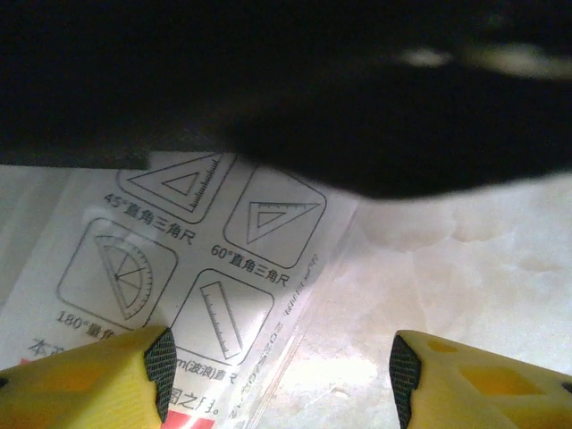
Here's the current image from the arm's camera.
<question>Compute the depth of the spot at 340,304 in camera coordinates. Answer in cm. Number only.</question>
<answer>12.1</answer>
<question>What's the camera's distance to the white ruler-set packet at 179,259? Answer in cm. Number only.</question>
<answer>10.0</answer>
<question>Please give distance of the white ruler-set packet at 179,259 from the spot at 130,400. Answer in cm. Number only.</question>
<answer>4.0</answer>
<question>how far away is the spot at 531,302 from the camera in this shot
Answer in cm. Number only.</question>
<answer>14.5</answer>
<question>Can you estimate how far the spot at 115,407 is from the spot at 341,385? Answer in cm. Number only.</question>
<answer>8.7</answer>
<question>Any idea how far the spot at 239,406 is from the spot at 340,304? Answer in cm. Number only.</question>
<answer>4.8</answer>
